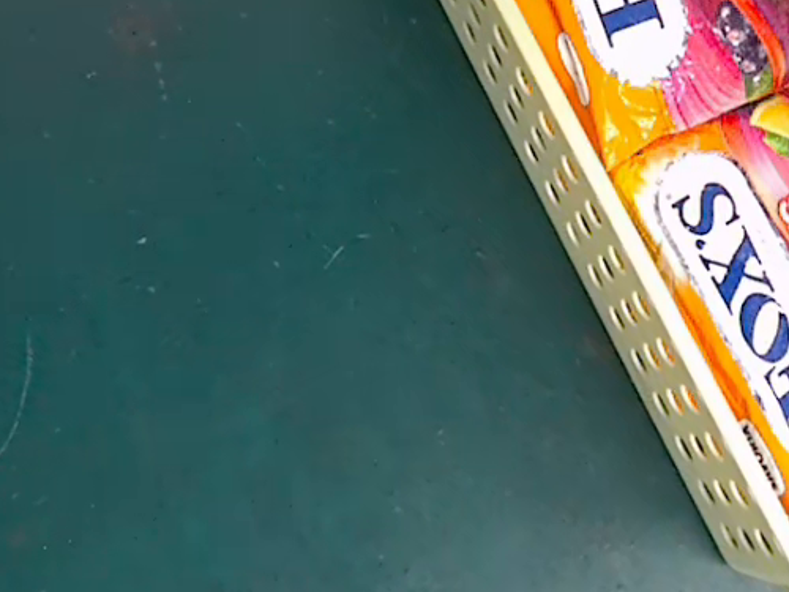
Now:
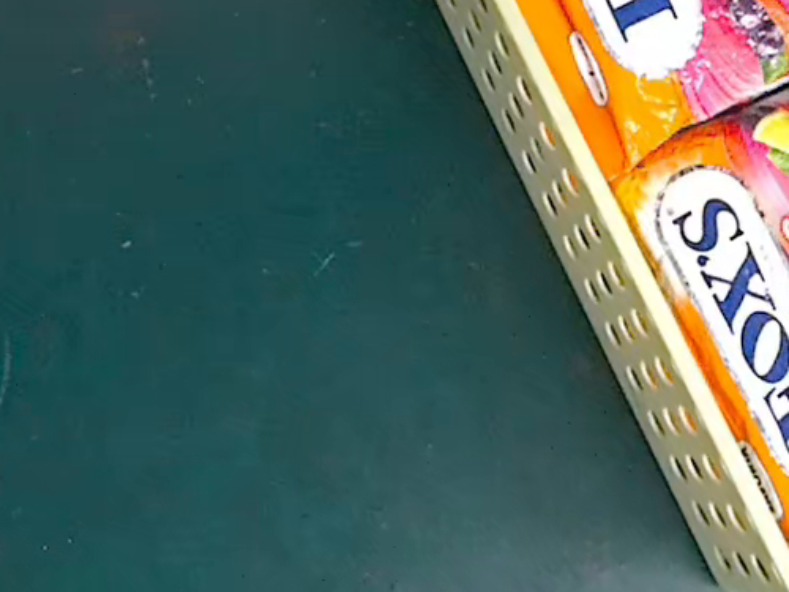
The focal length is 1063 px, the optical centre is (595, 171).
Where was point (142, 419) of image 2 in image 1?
[161, 409]
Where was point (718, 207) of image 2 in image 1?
[715, 191]
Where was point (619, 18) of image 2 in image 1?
[607, 23]
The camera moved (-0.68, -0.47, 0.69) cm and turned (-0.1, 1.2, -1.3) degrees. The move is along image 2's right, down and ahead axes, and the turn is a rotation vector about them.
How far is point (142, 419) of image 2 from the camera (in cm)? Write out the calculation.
In image 1: (161, 409)
Lens distortion: small, but non-square pixels can throw off triangulation
Depth by eye: about 31.6 cm
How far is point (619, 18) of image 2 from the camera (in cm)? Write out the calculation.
In image 1: (607, 23)
Lens distortion: small, but non-square pixels can throw off triangulation
Depth by eye: about 33.1 cm
